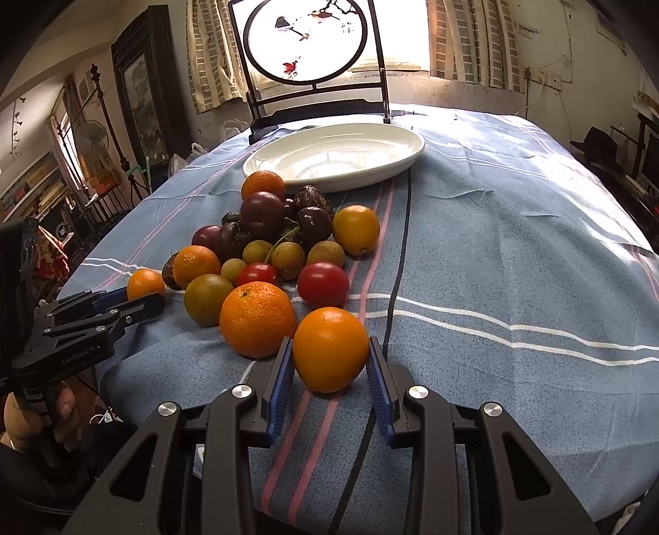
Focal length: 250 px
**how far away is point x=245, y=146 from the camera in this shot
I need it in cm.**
55.7 centimeters

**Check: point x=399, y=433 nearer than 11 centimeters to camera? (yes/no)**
yes

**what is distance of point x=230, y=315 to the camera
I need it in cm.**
13.0 centimeters

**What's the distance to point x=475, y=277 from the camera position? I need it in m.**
0.159 meters

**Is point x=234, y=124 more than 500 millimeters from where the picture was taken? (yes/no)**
yes

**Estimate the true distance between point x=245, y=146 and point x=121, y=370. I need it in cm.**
59.6 centimeters

